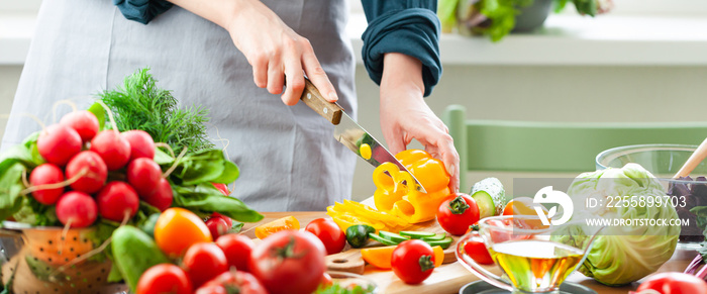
Operator: Does the bunch of radish seen at x=92, y=169 have a width larger than 0.88 feet? Yes or no?
Robot: no
Operator: Range to the kitchen knife seen at x=350, y=130? Measure in feet. No need to be exact.
Robot: about 5 feet
Operator: dist the green herb bunch seen at x=157, y=113 to the leafy green vegetable seen at x=622, y=240? Measure in feet. No need to be exact.
Robot: about 2 feet
Operator: what is distance of the green herb bunch seen at x=157, y=113 to the camera
Measure in feet. No need to be exact.
Robot: about 4 feet
